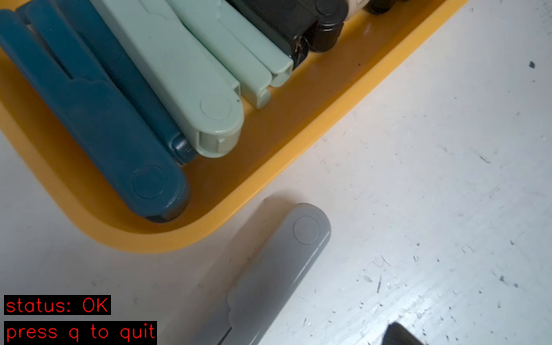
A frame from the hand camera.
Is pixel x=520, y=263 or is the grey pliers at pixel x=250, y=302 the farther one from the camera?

Checking pixel x=520, y=263 against the grey pliers at pixel x=250, y=302, the farther from the camera turns out to be pixel x=520, y=263.

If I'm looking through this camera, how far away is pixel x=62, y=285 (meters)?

From the lens, pixel x=62, y=285 is about 0.163 metres away.

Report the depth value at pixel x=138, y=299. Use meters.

Pixel x=138, y=299 sits 0.166 metres from the camera.

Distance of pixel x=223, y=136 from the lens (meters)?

Pixel x=223, y=136 has a depth from the camera of 0.137 metres.

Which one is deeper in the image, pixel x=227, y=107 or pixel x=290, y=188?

For pixel x=290, y=188 versus pixel x=227, y=107, the deeper object is pixel x=290, y=188.

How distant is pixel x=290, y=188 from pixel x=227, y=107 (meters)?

The Euclidean distance from pixel x=227, y=107 to pixel x=290, y=188 measures 0.077 metres.

